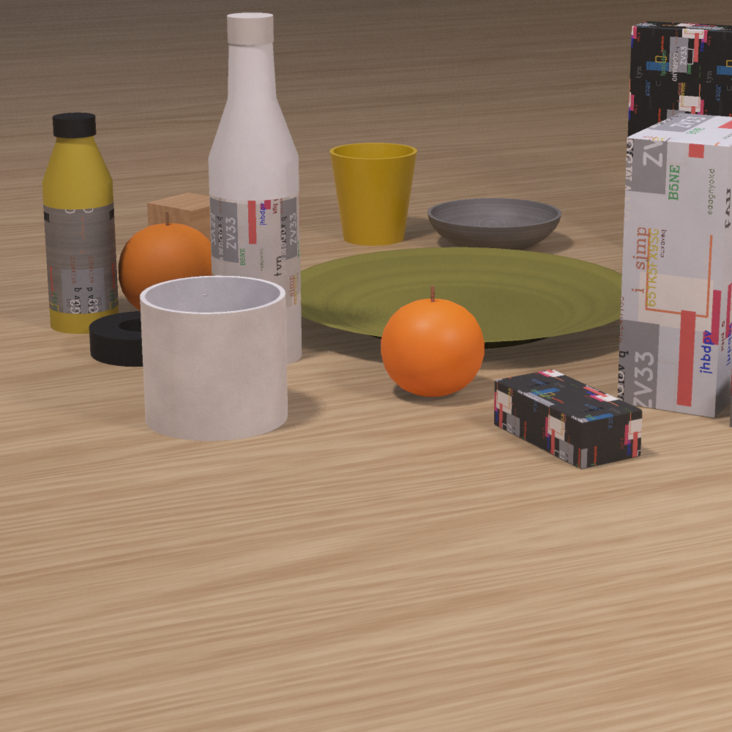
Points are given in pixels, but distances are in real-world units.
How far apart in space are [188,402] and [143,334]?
0.053 m

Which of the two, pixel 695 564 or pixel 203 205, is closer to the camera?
pixel 695 564

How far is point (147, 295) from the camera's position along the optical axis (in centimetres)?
112.9

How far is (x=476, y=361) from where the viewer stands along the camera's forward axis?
116.3 cm

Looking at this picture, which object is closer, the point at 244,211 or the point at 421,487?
the point at 421,487

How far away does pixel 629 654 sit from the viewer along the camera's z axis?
2.723 feet

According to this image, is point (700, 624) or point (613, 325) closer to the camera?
point (700, 624)

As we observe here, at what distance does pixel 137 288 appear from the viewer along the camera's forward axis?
1327 millimetres

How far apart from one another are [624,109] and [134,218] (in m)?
0.773

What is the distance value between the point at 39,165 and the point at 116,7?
1427 millimetres

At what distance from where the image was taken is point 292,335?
1.246m

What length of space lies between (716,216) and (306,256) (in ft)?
1.655

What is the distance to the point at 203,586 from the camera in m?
0.903

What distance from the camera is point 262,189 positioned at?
120.4 cm

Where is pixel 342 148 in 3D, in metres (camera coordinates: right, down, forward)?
(-0.020, -0.188, 1.591)

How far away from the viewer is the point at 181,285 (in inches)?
45.51

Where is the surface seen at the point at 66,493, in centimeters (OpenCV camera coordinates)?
(-16.6, 7.0, 102.4)
